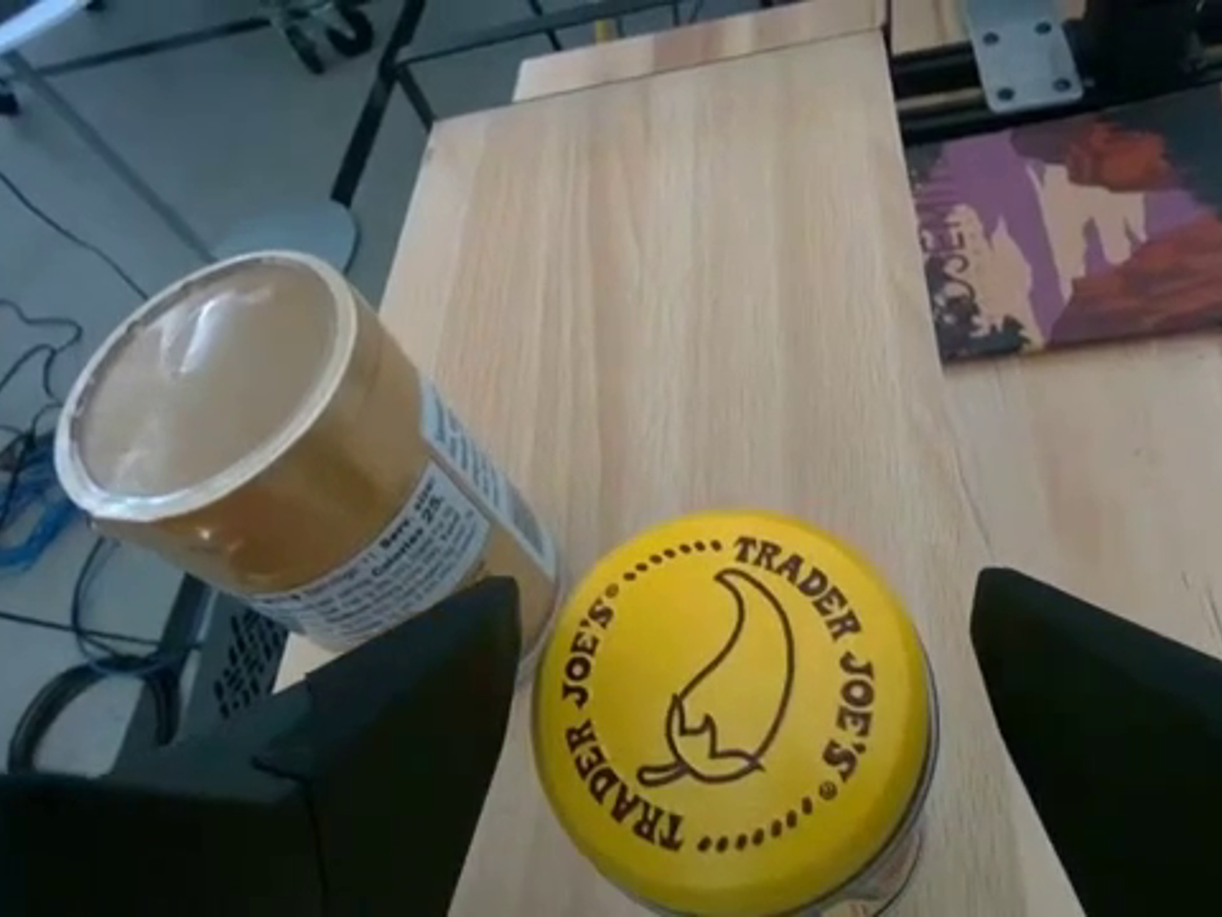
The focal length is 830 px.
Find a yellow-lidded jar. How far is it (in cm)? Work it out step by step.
Location: (737, 704)
Opposite edges: (535, 713), (933, 713)
Size in the image = 933 - 535 = 398 px
Actual size ≈ 4.6 cm
Depth = focal length · actual size / size in the image = 830 · 4.6 / 398 = 9.6 cm
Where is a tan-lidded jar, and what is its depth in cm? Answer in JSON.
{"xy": [266, 454], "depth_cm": 12.8}
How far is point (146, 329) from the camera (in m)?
0.153
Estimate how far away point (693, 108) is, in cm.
32.7
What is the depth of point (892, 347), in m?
0.246
